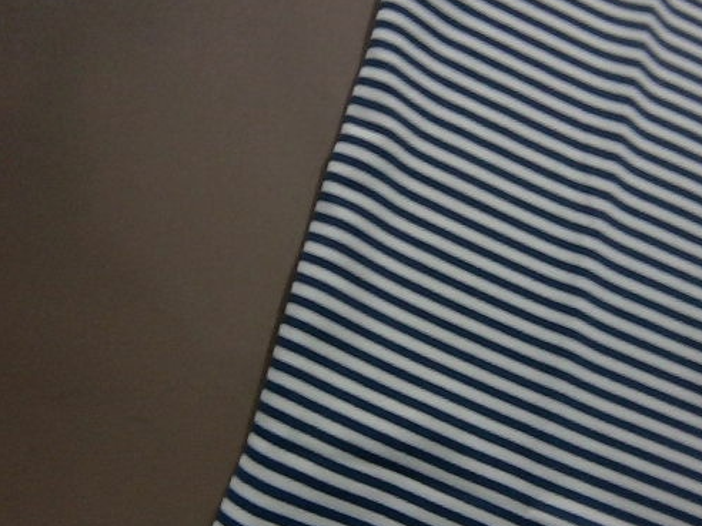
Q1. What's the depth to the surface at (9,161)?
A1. 19.0 cm

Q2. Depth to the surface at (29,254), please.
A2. 18.8 cm

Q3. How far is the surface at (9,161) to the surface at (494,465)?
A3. 16.8 cm

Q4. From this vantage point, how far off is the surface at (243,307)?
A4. 19.2 cm

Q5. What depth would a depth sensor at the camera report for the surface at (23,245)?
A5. 18.8 cm

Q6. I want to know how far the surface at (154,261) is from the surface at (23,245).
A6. 3.6 cm

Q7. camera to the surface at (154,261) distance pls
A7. 19.1 cm

